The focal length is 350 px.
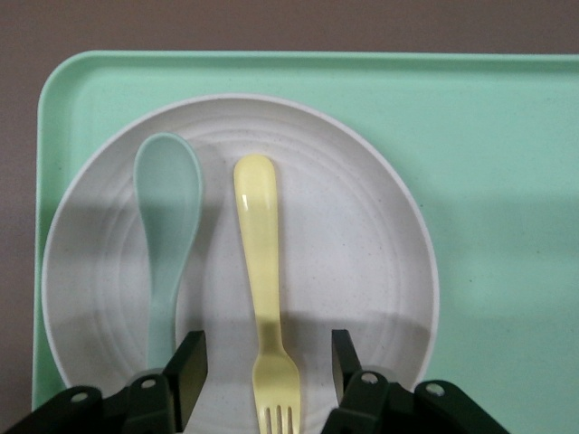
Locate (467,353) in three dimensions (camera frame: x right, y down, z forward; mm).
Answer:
(95, 73, 188)

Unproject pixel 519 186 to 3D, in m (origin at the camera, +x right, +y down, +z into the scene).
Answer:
(0.120, -0.017, 0.183)

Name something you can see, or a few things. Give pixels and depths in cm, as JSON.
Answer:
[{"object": "fork", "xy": [261, 262], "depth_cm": 18.3}, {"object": "spoon", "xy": [167, 235], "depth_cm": 17.9}, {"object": "plate", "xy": [361, 271], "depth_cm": 18.6}]

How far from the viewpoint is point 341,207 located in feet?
0.61

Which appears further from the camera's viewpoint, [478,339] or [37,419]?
[478,339]

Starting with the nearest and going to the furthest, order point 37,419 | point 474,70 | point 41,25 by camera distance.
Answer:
point 37,419 < point 474,70 < point 41,25

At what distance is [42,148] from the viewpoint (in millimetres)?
195

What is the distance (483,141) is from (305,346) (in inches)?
5.70

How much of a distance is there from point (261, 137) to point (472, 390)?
17.7 cm

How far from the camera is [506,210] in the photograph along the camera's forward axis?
184 mm

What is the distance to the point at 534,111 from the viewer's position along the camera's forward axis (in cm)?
18.1

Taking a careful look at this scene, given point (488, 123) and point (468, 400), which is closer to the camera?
point (468, 400)

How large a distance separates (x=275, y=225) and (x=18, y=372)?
0.19 meters

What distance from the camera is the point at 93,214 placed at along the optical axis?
18.3 centimetres

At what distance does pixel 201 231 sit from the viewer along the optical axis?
0.19m

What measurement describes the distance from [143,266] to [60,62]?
13.3cm

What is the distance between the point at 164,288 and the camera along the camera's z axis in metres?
0.18

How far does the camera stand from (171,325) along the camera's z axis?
6.98 inches
